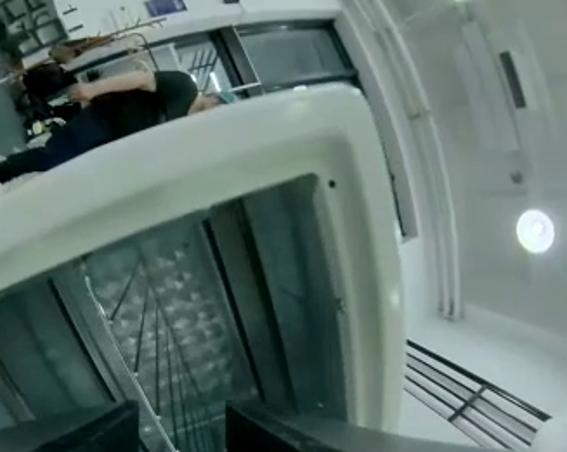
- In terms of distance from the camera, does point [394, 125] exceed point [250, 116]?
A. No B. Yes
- B
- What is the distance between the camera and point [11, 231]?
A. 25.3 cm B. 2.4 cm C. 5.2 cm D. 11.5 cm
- C
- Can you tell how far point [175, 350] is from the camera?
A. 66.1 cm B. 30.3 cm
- B
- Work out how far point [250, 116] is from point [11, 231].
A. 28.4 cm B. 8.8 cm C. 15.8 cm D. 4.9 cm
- B
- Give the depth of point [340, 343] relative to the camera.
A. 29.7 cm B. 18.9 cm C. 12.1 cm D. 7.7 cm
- C
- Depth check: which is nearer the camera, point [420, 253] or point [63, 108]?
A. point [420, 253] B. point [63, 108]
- B
